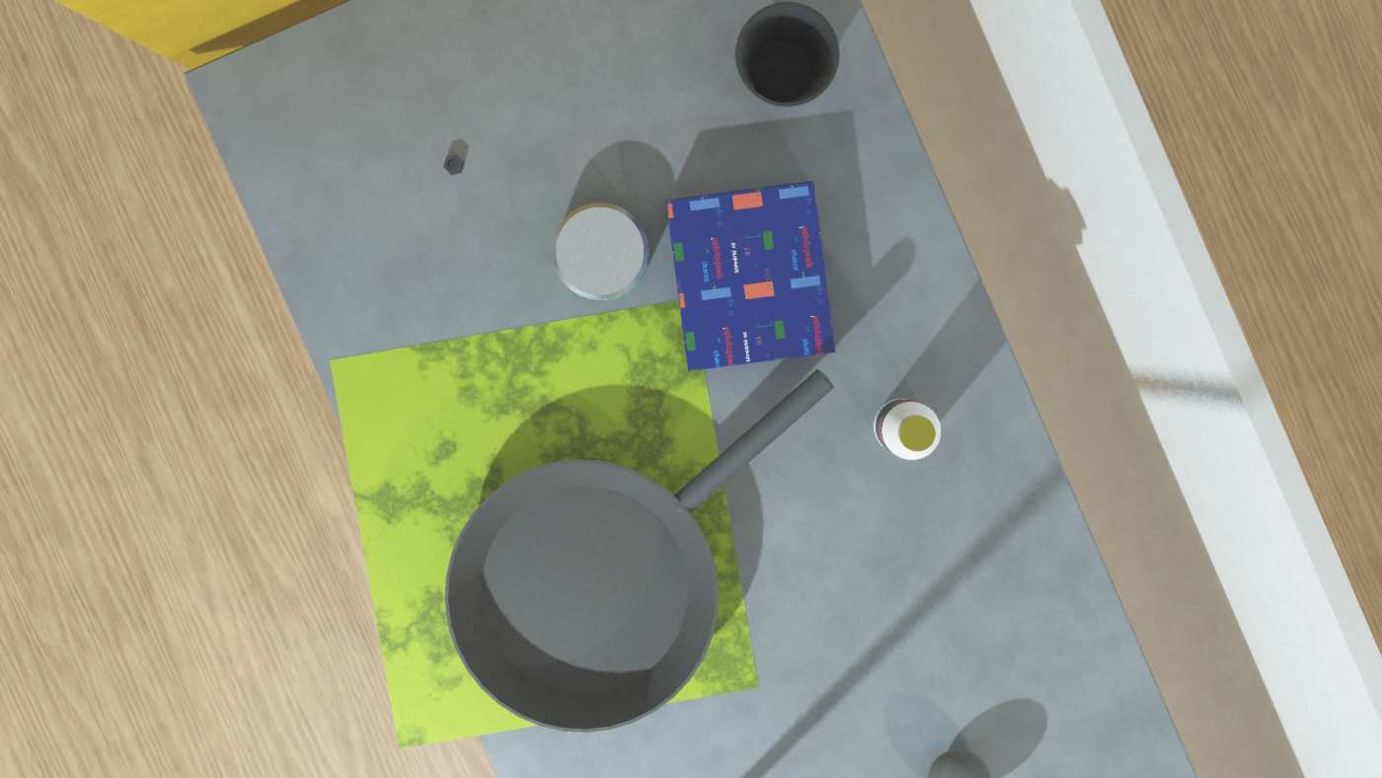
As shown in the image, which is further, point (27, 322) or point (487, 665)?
point (27, 322)

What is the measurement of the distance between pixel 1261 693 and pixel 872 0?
0.944 metres

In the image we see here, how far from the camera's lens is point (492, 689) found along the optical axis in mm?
1597

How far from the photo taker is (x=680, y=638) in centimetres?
162.7

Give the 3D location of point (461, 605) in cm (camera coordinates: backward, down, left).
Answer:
(-160.7, 19.1, 20.3)

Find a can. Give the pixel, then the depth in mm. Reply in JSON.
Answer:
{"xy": [600, 251], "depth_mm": 1591}

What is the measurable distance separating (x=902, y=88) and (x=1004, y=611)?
32.94 inches

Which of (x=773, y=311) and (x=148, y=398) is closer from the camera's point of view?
(x=773, y=311)

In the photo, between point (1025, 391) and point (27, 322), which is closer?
point (1025, 391)

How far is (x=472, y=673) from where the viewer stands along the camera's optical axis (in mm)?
1593

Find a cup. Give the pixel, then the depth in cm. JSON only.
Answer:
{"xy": [787, 53], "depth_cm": 161.6}

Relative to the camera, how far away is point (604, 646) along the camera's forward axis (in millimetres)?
1634

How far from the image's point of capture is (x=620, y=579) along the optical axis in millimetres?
1631

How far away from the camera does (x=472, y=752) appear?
2.492 m

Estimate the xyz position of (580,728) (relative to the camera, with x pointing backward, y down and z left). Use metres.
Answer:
(-1.596, 0.297, 0.097)

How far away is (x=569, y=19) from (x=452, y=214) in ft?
0.665

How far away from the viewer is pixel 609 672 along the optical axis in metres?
1.634

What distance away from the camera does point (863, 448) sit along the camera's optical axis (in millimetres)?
1631

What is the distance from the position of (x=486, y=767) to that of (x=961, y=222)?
98.2 cm
